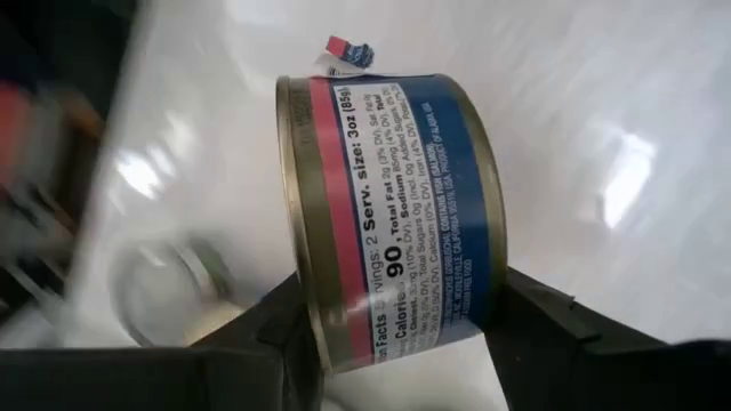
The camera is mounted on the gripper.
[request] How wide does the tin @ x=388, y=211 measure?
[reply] I'd estimate 4.4 cm.
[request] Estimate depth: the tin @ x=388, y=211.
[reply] That's 7.2 cm.
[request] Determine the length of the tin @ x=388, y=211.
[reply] It measures roughly 6.6 cm.
